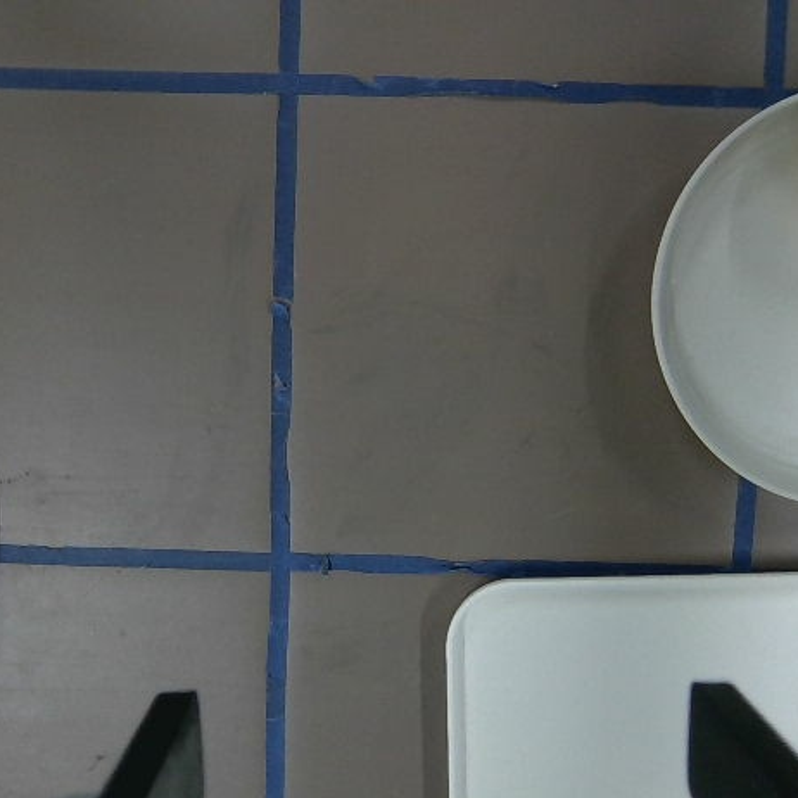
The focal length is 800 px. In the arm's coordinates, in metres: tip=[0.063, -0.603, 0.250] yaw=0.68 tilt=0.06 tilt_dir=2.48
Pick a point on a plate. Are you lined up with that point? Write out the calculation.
Plate: at (793, 310)
Where the gripper would land: (413, 510)
Error right in the picture ~ 0.193 m
Error up in the picture ~ 0.099 m
Picture right, in the arm's axes = (cos(yaw), sin(yaw)) = (cos(0.68), sin(0.68)) = (0.778, 0.629)
Picture up, in the arm's axes = (-sin(yaw), cos(yaw)) = (-0.629, 0.778)
Move = error right * picture right + error up * picture up = 0.193 * (0.778, 0.629) + 0.099 * (-0.629, 0.778) = (0.088, 0.198) m
New position = tip + move = (0.063, -0.603) + (0.088, 0.198) = (0.151, -0.405) m
Distance to move = sqrt(0.088**2 + 0.198**2) = 0.217 m
Lined up (within 0.02 m)? 0.217 >= 0.02, so no
